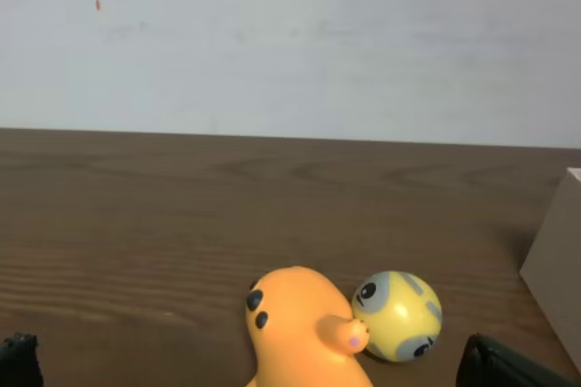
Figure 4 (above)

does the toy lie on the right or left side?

right

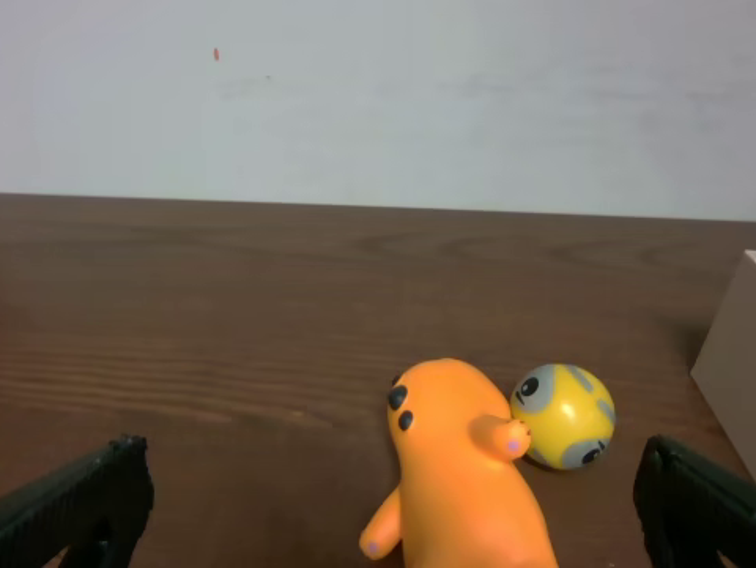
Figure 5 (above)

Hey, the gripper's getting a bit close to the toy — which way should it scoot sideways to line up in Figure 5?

right

